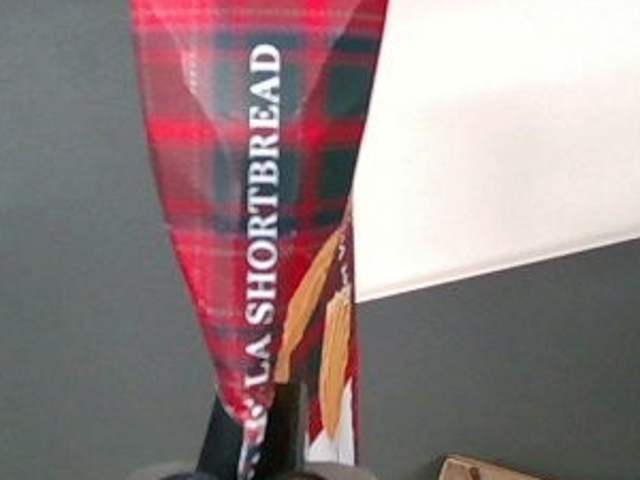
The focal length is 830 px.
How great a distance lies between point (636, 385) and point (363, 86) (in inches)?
20.60

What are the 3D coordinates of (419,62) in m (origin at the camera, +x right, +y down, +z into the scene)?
(0.066, -0.118, 0.542)

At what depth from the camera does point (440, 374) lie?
0.580m

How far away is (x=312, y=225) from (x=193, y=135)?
0.86 inches

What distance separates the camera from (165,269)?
0.565 metres

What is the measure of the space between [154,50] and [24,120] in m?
0.466

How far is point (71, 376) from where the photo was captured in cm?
57.6

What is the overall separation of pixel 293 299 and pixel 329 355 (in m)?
0.040

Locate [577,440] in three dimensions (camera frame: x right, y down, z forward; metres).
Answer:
(0.178, 0.138, 0.589)

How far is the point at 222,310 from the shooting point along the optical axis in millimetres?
125

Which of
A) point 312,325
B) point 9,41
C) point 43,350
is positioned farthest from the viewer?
point 43,350

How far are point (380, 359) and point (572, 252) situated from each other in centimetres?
14.9

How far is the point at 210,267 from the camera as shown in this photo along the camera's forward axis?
0.124 m

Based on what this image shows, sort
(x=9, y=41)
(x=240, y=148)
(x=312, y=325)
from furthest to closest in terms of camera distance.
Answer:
(x=9, y=41), (x=312, y=325), (x=240, y=148)

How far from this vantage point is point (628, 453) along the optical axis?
1.937ft

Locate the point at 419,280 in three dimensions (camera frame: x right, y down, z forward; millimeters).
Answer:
(67, 27, 567)

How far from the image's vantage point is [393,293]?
0.568 metres

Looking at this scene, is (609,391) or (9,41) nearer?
(9,41)

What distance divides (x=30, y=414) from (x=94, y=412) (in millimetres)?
44

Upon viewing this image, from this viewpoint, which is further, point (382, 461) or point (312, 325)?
point (382, 461)

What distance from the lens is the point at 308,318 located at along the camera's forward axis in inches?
5.26

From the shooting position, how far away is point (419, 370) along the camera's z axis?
1.899ft

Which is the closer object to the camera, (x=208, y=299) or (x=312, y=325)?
(x=208, y=299)
